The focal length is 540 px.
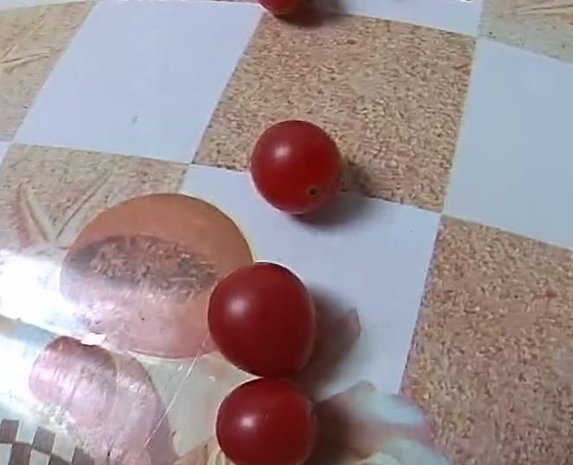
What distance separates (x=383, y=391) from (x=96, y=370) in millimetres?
70

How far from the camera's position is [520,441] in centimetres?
10.3

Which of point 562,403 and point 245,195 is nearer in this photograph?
point 562,403

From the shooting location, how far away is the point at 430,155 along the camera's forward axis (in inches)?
5.30

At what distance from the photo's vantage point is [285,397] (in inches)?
3.90

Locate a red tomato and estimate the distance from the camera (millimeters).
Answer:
(265, 426), 96 millimeters

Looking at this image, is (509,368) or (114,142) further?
(114,142)

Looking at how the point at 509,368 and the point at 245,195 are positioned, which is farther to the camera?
the point at 245,195

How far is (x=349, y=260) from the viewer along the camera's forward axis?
0.13 m

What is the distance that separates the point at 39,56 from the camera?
174mm

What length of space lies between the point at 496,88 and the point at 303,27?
0.198 feet

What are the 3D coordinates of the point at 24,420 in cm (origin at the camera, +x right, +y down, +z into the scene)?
(-6.9, 4.5, 12.1)

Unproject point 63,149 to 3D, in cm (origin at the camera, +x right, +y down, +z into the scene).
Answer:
(-6.8, -2.8, 15.3)

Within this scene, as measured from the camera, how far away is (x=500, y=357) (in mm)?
112

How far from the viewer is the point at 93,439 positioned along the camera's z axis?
116 mm

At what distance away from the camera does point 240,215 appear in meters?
0.13

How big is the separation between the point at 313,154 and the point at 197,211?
0.04 meters

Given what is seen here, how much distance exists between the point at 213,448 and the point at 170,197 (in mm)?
65
